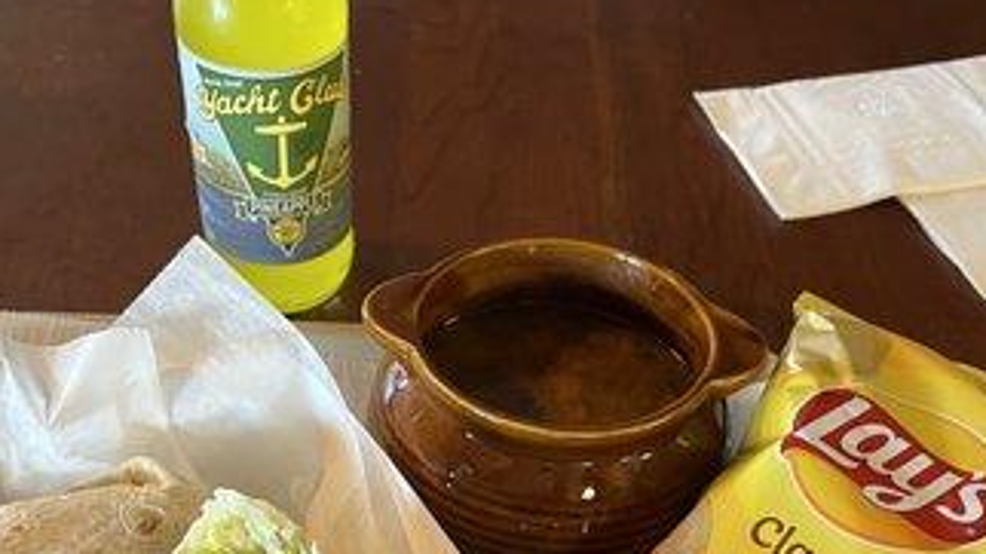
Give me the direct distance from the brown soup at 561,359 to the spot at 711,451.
~5.9 cm.
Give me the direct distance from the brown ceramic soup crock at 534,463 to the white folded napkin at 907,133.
~37.3 cm.
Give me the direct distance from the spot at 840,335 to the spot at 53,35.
~45.6 cm.
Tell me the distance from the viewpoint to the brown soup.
~67.3 cm.
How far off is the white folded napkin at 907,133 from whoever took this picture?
~91.8 cm.
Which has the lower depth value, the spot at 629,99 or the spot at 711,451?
The spot at 711,451.
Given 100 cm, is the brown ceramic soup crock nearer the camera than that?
Yes.
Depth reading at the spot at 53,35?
~95.6 cm.
